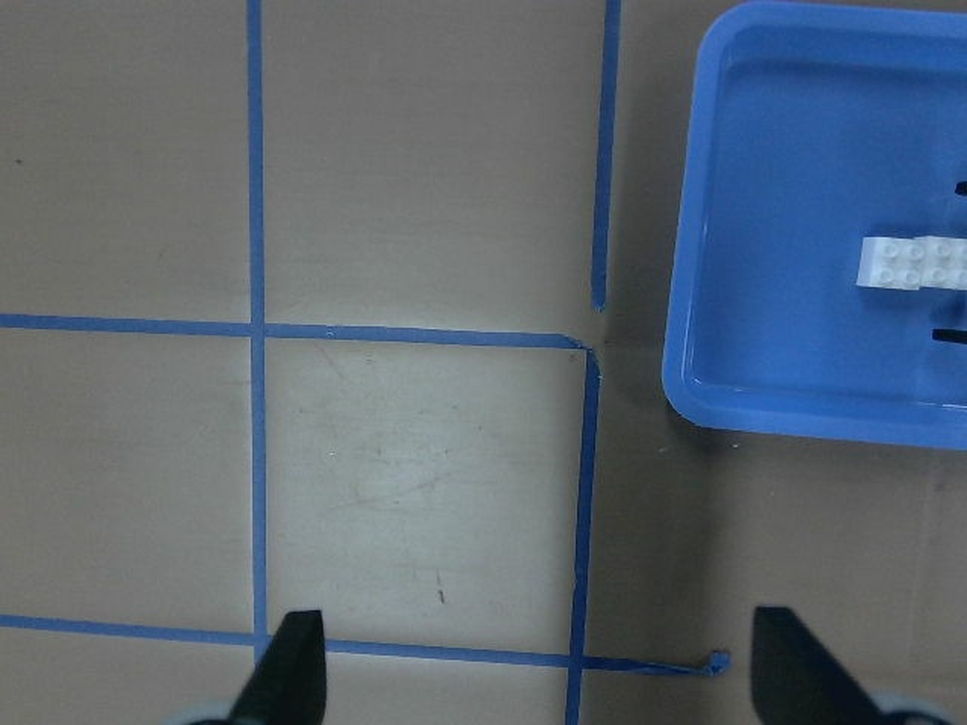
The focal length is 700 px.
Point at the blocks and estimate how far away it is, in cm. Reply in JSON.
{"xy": [914, 263], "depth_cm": 45.1}
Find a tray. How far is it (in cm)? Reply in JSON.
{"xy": [787, 227], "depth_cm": 47.2}
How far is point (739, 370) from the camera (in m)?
0.49
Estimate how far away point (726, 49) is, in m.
0.43
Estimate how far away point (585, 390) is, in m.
0.50
